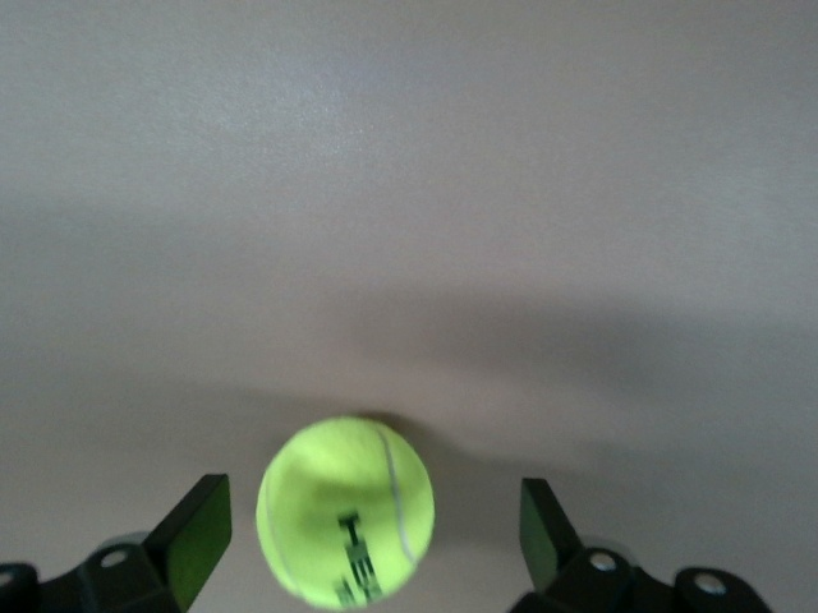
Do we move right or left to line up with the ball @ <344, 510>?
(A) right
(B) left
B
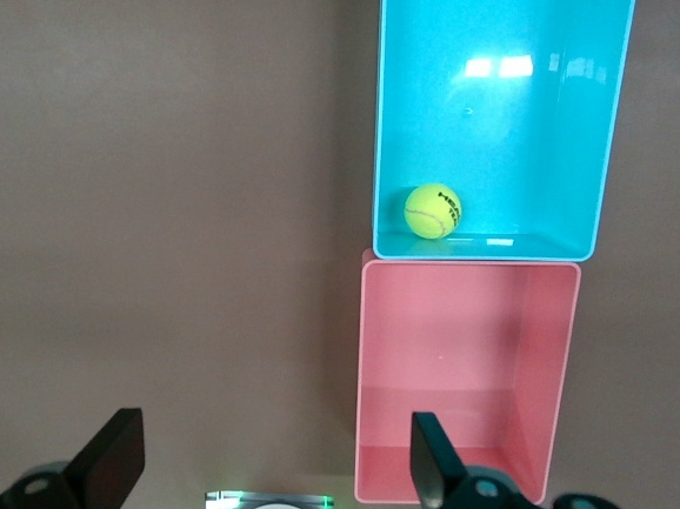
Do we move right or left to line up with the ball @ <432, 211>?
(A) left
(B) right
B
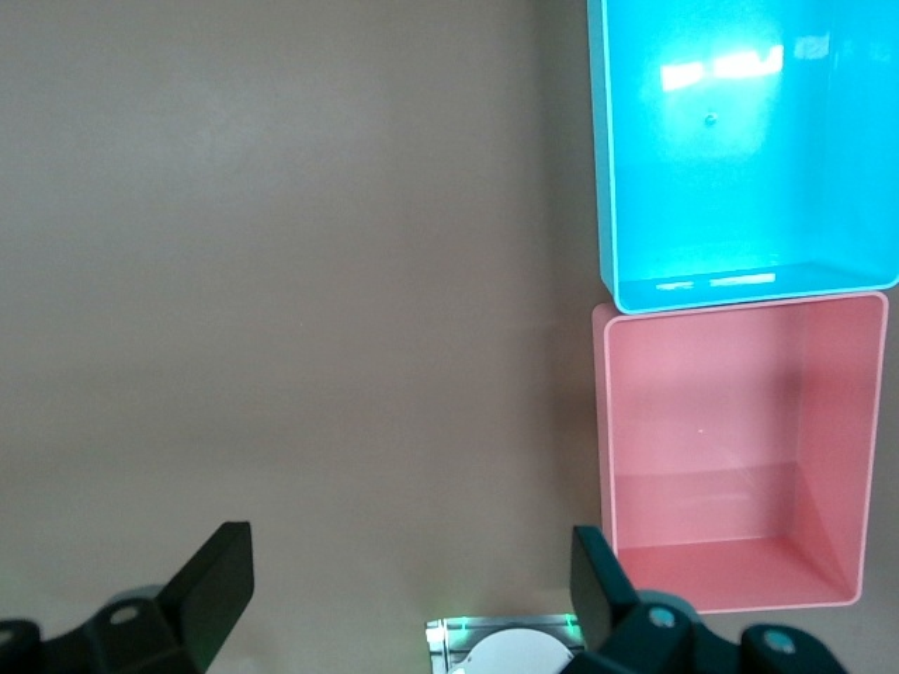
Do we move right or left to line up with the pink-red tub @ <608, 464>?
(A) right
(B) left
A
